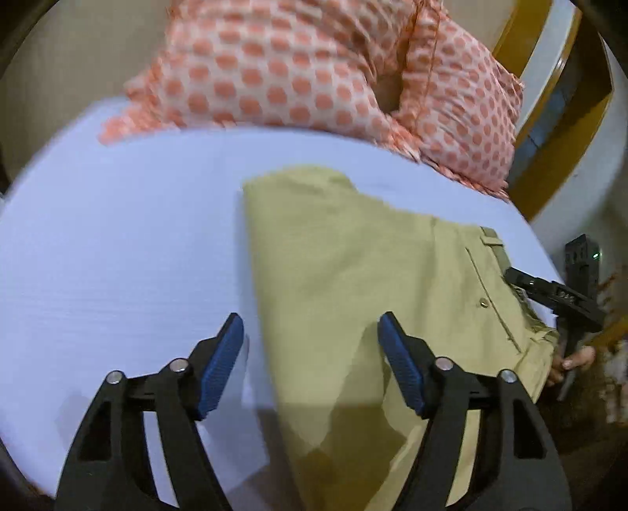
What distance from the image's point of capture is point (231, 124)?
10.89 inches

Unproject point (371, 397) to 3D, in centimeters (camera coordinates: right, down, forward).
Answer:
(3.0, 7.1, 10.7)

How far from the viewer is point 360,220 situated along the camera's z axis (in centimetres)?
17.8

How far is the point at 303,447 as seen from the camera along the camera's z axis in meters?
0.088

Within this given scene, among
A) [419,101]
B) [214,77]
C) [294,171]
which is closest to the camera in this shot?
[294,171]

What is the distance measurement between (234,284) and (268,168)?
0.148 m

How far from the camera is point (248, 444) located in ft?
0.316

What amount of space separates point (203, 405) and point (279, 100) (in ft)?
1.123

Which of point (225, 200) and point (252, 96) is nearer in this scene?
point (225, 200)

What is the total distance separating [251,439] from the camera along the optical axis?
0.324ft

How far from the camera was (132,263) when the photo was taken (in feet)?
0.442

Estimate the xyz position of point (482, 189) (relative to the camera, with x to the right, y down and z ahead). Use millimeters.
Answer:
(447, -184, 507)

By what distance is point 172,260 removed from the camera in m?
0.148

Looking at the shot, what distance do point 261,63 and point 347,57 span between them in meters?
0.162

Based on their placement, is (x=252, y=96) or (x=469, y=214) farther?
(x=469, y=214)

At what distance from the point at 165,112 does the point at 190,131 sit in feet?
0.168

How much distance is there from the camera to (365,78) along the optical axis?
35.0 cm

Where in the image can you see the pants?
(353,275)
